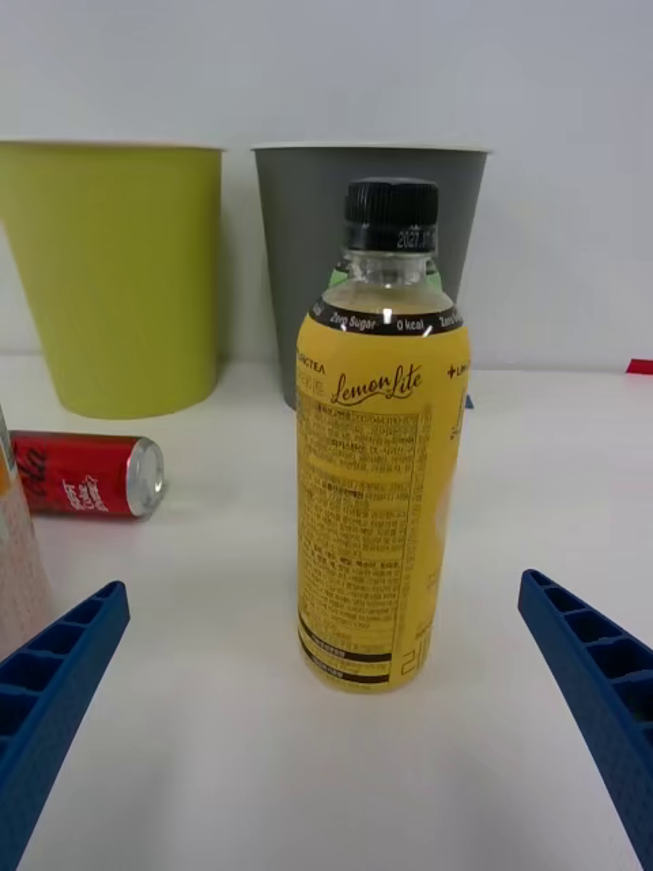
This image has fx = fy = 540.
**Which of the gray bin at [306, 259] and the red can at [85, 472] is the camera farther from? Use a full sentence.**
Comparing how far the gray bin at [306, 259] and the red can at [85, 472] are from the camera, the farther is the gray bin.

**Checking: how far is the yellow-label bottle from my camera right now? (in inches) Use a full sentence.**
The image puts the yellow-label bottle at a depth of 7.3in.

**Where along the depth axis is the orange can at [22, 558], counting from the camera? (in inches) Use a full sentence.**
The camera sees the orange can at [22, 558] at a depth of 9.4in.

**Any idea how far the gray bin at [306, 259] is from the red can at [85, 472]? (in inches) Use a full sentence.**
The distance separating the gray bin at [306, 259] and the red can at [85, 472] is roughly 9.3in.

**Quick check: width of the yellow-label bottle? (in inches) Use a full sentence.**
Edge to edge, the yellow-label bottle spans 2.3in.

